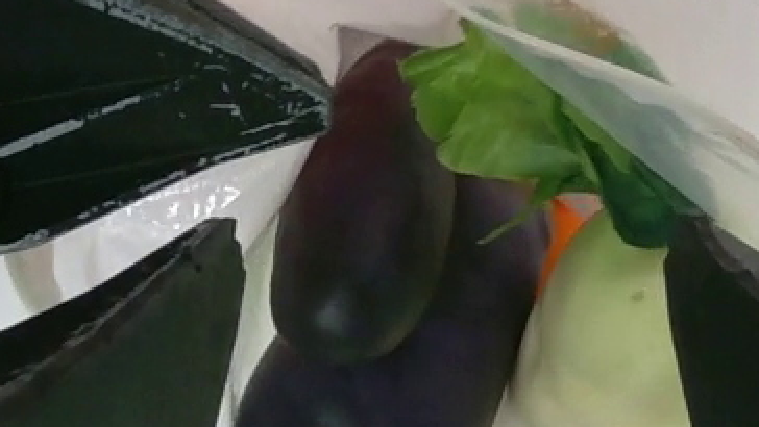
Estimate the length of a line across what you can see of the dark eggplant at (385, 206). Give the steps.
Physical size ~ 4.1 cm
Endpoints: (293, 188), (452, 220)
Size in pixels = sqrt((452 - 293)**2 + (220 - 188)**2) = 162 px
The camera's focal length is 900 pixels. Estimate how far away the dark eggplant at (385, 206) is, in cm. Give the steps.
Depth = focal length * physical size / size in pixels = 900 * 4.1 / 162 = 22.8 cm
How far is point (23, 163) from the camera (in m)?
0.169
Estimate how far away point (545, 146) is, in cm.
20.8
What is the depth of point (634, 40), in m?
0.417
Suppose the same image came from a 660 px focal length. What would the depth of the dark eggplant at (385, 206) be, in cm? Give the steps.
Depth = focal length * physical size / size in pixels = 660 * 4.1 / 162 = 16.7 cm
